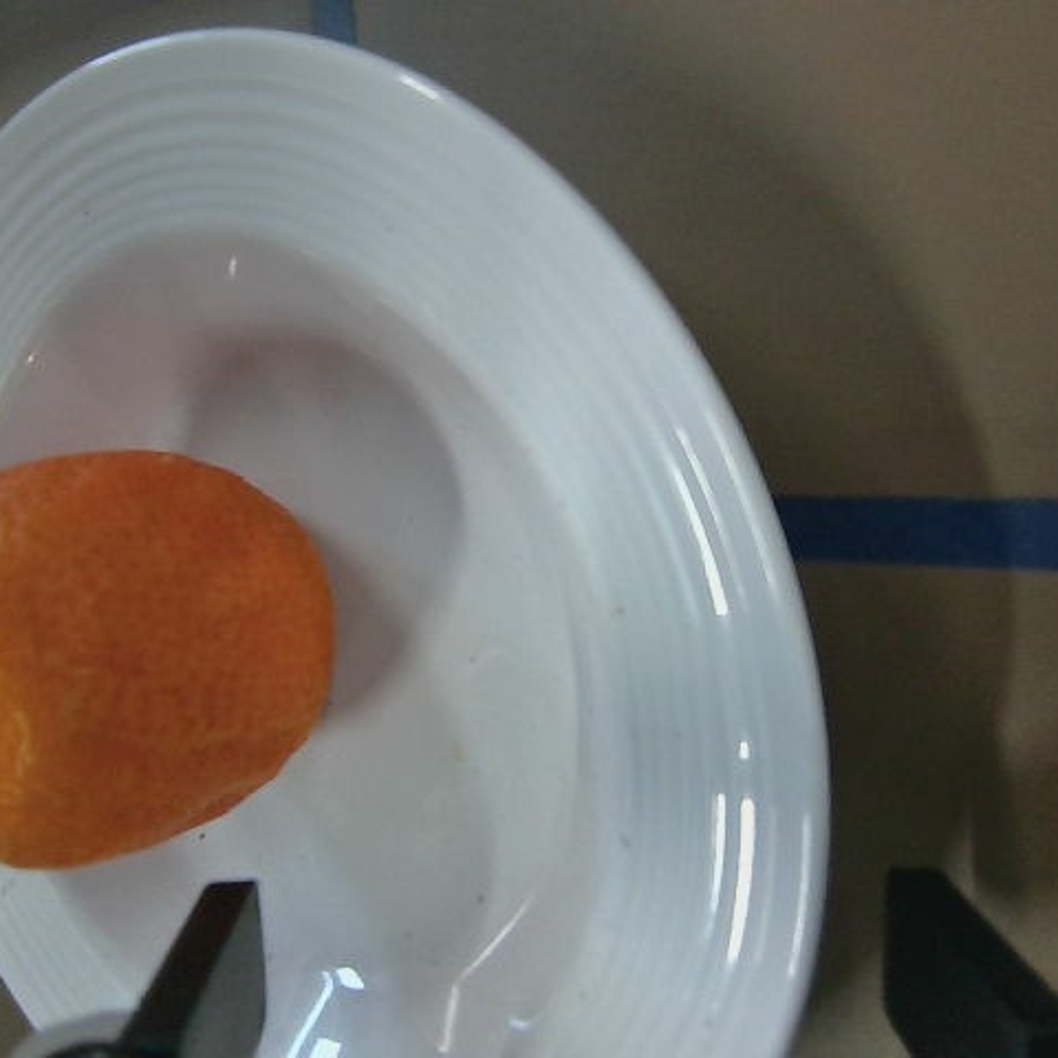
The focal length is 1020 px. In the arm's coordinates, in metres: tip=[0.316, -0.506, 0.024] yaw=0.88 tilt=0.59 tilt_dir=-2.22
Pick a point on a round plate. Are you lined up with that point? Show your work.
Round plate: pixel (250, 252)
Spot straight below the gripper: (585, 891)
Error right in the picture ≈ -0.058 m
Error up in the picture ≈ 0.105 m
Picture right, in the arm's axes = (cos(yaw), sin(yaw)) = (cos(0.88), sin(0.88)) = (0.637, 0.771)
Picture up, in the arm's axes = (-sin(yaw), cos(yaw)) = (-0.771, 0.637)
Move = error right × picture right + error up × picture up = -0.058 × (0.637, 0.771) + 0.105 × (-0.771, 0.637) = (-0.118, 0.022) m
Target = tip + move = (0.316, -0.506) + (-0.118, 0.022) = (0.198, -0.484) m
Length of the move = √((-0.118)² + 0.022²) = 0.120 m
Lined up (within 0.02 m)? 0.120 ≥ 0.02, so no
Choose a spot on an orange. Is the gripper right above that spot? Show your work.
Orange: pixel (106, 638)
Spot straight below the gripper: (585, 891)
Error right in the picture ≈ -0.058 m
Error up in the picture ≈ 0.044 m
Picture right, in the arm's axes = (cos(yaw), sin(yaw)) = (cos(0.88), sin(0.88)) = (0.637, 0.771)
Picture up, in the arm's axes = (-sin(yaw), cos(yaw)) = (-0.771, 0.637)
Move = error right × picture right + error up × picture up = -0.058 × (0.637, 0.771) + 0.044 × (-0.771, 0.637) = (-0.071, -0.017) m
Target = tip + move = (0.316, -0.506) + (-0.071, -0.017) = (0.245, -0.523) m
Length of the move = √((-0.071)² + (-0.017)²) = 0.073 m
Lined up (within 0.02 m)? 0.073 ≥ 0.02, so no
